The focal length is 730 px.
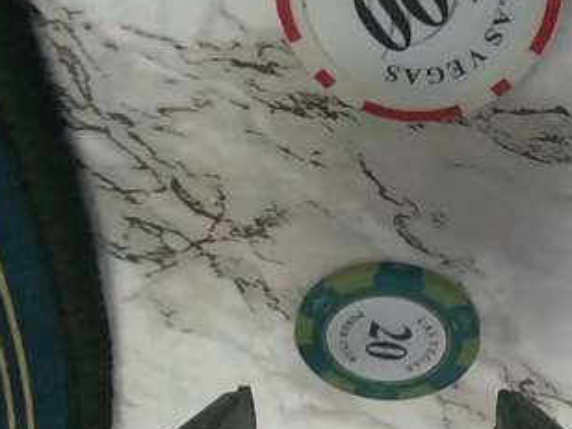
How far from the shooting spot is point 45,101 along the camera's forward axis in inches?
5.27

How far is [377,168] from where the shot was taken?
0.435 feet

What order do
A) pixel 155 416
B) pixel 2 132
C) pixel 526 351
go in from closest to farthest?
pixel 2 132
pixel 526 351
pixel 155 416

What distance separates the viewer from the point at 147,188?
0.143 m

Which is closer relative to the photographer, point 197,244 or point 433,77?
point 433,77

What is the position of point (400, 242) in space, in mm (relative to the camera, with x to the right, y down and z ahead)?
(22, 5, 142)

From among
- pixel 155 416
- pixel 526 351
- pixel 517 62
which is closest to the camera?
pixel 517 62

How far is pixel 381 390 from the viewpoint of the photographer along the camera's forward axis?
0.553ft

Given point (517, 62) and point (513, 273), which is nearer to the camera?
point (517, 62)

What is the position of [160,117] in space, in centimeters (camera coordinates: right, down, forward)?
(-2.1, -1.6, 13.4)

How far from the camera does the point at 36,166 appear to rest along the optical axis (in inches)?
5.45

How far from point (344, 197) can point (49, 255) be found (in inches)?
2.32

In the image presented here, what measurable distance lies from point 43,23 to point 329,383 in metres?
0.094

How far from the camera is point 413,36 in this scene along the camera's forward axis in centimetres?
10.7

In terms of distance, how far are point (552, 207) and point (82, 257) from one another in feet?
0.303

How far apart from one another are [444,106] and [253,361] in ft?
0.269

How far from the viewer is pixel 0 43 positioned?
0.126m

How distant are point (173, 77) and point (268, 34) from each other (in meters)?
0.018

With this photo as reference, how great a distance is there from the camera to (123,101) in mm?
133

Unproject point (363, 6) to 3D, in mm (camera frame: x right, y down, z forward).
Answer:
(11, -29, 106)

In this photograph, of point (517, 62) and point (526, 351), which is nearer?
point (517, 62)

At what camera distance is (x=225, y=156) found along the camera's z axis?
0.137m
